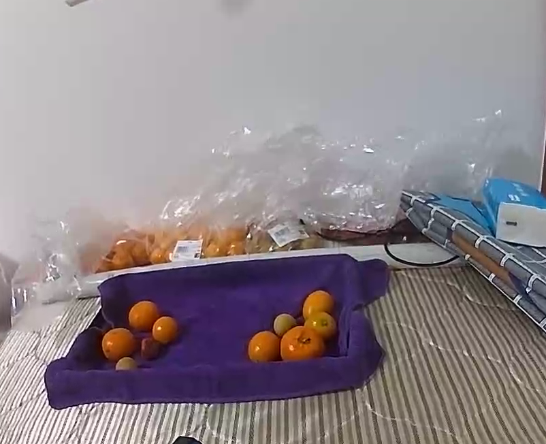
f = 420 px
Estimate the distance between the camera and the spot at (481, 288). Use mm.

about 487 mm

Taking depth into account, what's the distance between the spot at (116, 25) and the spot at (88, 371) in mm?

about 550 mm

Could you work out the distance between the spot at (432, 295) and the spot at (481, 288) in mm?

about 69 mm

